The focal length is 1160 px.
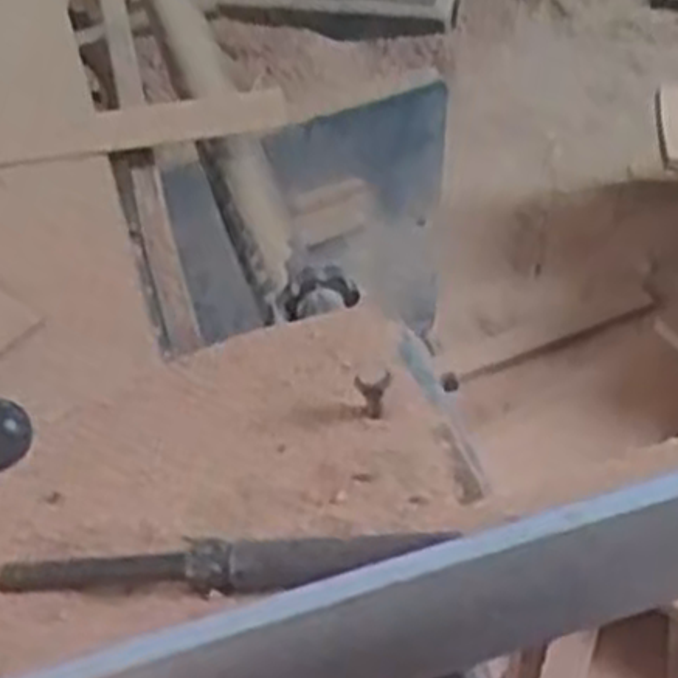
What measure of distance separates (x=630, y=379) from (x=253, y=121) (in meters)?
1.05

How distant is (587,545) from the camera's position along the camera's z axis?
51.0 centimetres

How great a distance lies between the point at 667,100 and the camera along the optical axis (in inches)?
62.45

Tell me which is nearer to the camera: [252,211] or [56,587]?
[56,587]

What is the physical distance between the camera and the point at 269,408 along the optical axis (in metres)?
0.61

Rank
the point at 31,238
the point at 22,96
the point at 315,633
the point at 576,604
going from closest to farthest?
the point at 315,633
the point at 576,604
the point at 31,238
the point at 22,96

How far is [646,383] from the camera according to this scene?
5.777ft

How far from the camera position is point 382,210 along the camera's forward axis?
3.976 ft

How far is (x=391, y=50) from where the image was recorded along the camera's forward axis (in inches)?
88.20

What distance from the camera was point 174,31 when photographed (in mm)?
1045

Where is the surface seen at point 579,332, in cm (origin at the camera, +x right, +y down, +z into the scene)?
(37.0, -1.0, 181.7)

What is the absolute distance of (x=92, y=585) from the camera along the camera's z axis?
535 millimetres

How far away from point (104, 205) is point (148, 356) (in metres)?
0.17

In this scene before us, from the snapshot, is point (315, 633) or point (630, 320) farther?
point (630, 320)

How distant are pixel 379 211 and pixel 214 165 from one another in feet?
1.13

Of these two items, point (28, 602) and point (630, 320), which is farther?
point (630, 320)

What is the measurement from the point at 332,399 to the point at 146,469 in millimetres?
102

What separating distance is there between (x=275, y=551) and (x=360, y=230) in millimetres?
716

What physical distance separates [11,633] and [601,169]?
1.73 metres

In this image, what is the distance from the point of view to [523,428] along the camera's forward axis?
5.699 feet

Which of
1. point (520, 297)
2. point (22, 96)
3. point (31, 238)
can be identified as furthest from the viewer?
point (520, 297)

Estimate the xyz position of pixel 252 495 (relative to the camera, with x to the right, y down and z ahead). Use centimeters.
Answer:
(-4.2, 7.6, 56.8)

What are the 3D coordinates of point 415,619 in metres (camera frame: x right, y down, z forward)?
(0.032, 0.120, 0.510)
